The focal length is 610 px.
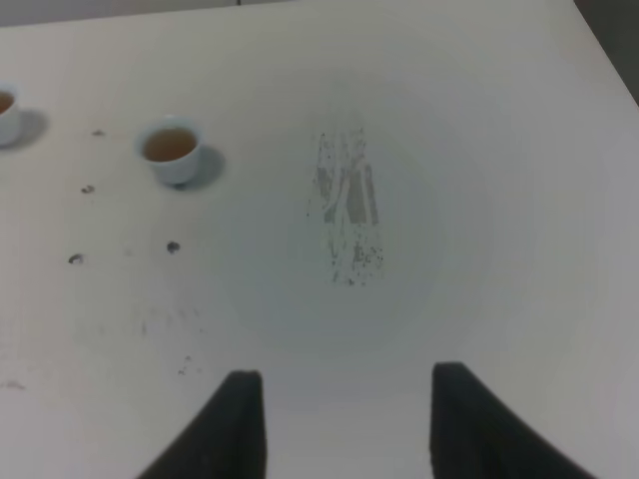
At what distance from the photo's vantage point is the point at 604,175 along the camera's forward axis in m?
0.508

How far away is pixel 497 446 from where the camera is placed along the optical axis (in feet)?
0.281

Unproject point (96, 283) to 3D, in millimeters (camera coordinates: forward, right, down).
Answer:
(459, -169, 32)

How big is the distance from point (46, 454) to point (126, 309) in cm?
10.8

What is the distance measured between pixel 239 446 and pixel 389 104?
51.8cm

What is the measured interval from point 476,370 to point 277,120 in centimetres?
29.8

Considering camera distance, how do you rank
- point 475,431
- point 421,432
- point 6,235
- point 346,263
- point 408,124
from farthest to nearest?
1. point 408,124
2. point 6,235
3. point 346,263
4. point 421,432
5. point 475,431

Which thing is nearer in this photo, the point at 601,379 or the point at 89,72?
the point at 601,379

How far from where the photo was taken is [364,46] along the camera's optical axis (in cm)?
63.9

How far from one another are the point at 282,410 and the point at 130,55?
43.5cm

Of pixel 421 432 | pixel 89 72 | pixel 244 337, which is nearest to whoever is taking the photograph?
pixel 421 432

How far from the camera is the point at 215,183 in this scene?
52.0cm

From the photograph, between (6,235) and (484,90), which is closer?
(6,235)

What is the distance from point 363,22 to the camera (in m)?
0.667

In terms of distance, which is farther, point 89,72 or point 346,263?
point 89,72

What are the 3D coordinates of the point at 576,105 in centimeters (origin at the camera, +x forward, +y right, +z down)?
(56.5, 23.4, -12.5)

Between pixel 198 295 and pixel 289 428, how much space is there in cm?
12.4

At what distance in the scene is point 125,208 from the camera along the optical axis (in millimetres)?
506

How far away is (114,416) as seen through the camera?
0.392 metres

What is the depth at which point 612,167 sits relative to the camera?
1.685 feet

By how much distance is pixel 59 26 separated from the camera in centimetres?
68.7

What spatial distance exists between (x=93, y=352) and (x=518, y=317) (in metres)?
0.295

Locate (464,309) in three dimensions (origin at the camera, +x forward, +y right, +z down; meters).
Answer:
(0.431, 0.101, 0.049)
